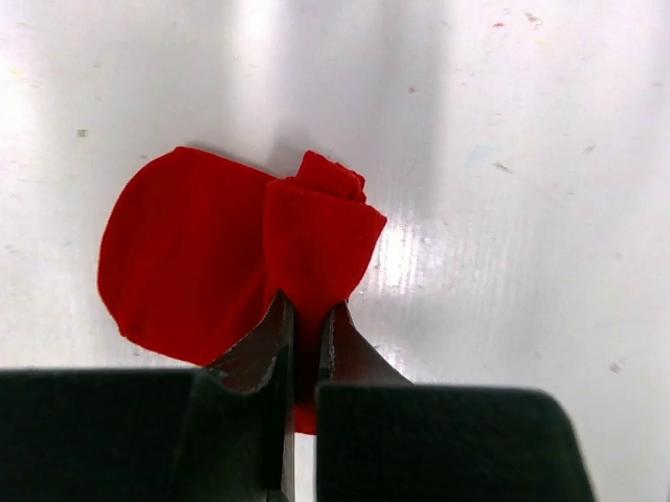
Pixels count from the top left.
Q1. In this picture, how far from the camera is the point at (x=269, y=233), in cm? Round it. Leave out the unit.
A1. 13

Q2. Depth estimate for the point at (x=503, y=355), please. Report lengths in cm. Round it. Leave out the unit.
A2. 19

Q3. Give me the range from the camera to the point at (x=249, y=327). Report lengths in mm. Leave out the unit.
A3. 153

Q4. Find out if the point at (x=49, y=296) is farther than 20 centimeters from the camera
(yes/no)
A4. No.

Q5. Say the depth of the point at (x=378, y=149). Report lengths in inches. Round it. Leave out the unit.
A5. 6

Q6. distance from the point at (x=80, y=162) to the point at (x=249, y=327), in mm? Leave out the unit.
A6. 89

